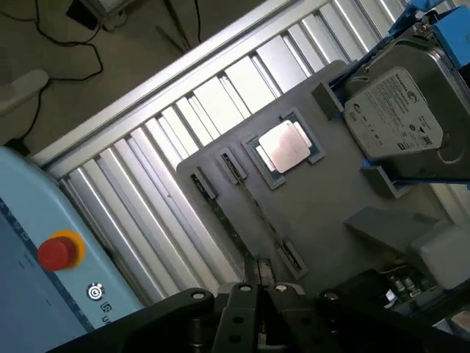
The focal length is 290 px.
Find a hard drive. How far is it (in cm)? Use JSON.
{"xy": [400, 121], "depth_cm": 20.8}
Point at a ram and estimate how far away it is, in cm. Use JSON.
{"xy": [225, 221], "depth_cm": 29.8}
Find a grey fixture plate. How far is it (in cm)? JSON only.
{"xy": [322, 212], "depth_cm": 29.8}
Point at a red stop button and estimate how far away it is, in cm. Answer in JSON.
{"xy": [58, 249], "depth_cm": 25.2}
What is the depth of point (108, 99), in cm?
116.5
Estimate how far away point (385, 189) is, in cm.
26.8
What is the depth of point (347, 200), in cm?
29.8
